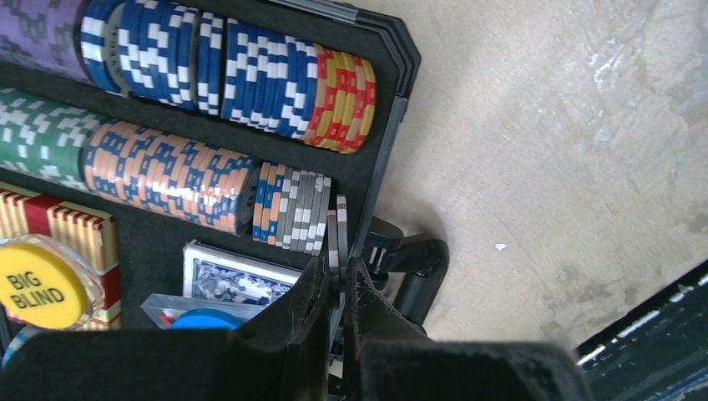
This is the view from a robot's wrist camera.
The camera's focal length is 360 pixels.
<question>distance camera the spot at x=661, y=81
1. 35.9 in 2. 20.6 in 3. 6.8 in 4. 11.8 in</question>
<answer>3</answer>
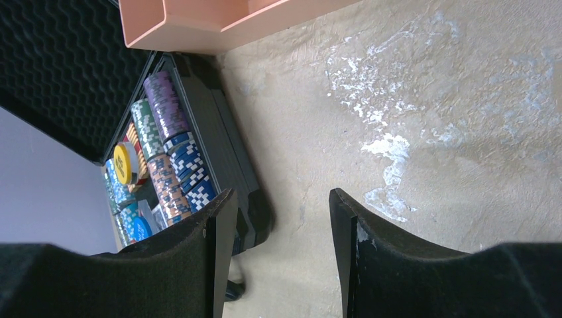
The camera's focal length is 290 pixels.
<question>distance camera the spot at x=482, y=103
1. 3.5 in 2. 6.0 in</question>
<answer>2</answer>
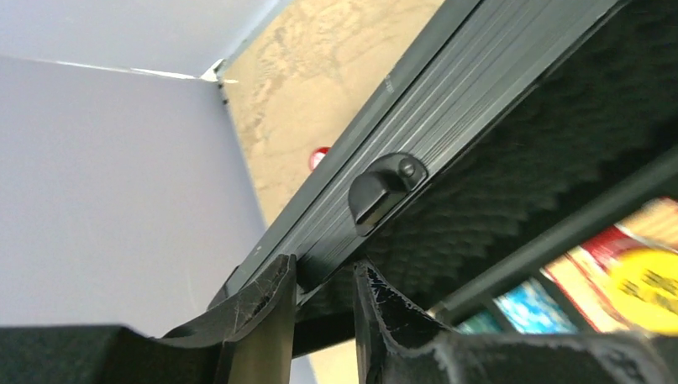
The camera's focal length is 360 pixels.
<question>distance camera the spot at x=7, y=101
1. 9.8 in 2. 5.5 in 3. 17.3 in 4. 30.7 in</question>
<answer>3</answer>
